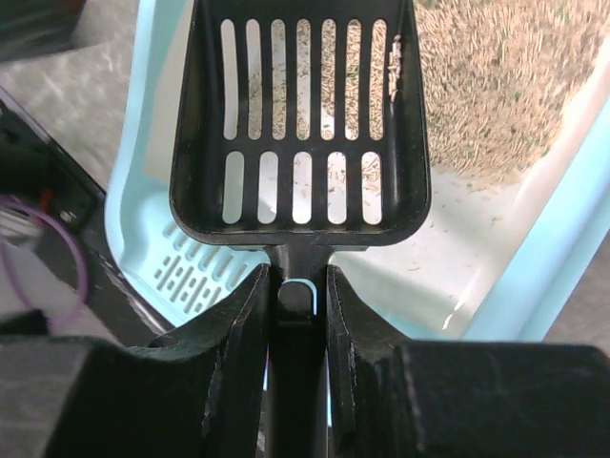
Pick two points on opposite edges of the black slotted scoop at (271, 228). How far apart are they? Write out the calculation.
True size ~ 8.9 cm
Opposite edges: (183, 228), (417, 228)
Size in the image = 417 - 183 = 234 px
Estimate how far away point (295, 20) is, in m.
0.167
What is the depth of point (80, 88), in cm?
45.0
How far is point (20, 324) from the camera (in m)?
0.442
